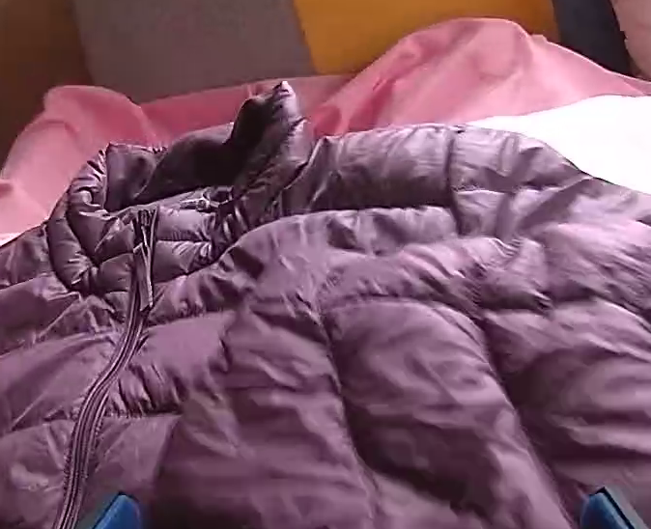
Input: Camera-to-point at 99,6 range? Use a full sentence.
Output: The photo places the point at 99,6 at a depth of 87.1cm.
Input: Is the point at 86,90 farther from the camera than the point at 297,145?
Output: yep
Input: When you look at this picture and think about how far things are from the camera, which would you say is nearer, the point at 429,142 or the point at 61,179? Use a full sentence.
Output: Of the point at 429,142 and the point at 61,179, the lower depth value goes to the point at 429,142.
Input: How far off is the point at 224,85 from the point at 99,6? Use a full sentence.
Output: The distance separating the point at 99,6 and the point at 224,85 is roughly 26.2cm.
Input: Give the depth of the point at 224,85 relative to the camera. Use a full sentence.
Output: Measured from the camera, the point at 224,85 is 90.4cm away.
